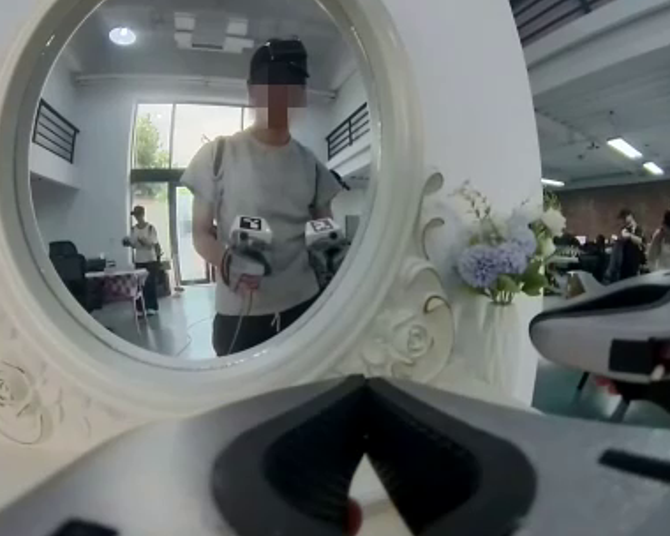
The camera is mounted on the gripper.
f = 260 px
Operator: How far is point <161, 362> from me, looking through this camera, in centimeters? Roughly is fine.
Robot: 28 centimeters
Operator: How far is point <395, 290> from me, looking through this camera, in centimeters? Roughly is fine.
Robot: 34 centimeters
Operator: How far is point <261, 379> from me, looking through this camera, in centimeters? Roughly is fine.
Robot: 28 centimeters
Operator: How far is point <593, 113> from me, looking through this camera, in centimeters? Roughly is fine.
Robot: 213 centimeters
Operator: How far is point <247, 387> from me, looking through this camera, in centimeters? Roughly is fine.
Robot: 28 centimeters
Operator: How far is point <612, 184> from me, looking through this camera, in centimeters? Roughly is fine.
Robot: 311 centimeters
